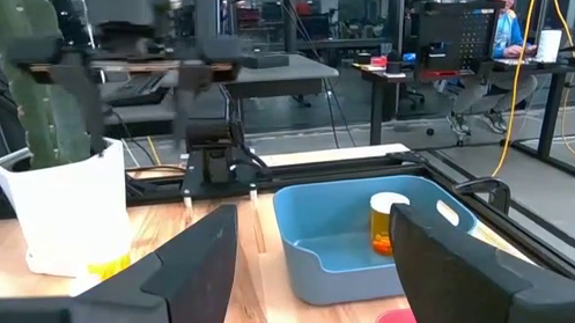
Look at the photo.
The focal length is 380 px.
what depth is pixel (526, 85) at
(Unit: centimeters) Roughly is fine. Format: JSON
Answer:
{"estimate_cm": 264}
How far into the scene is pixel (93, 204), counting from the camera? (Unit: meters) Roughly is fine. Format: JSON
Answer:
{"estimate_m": 0.44}
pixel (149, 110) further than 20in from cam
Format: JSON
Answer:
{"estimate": true}
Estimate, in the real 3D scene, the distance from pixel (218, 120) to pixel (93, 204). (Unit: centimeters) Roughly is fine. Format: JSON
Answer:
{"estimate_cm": 22}
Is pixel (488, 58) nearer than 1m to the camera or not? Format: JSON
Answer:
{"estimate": false}
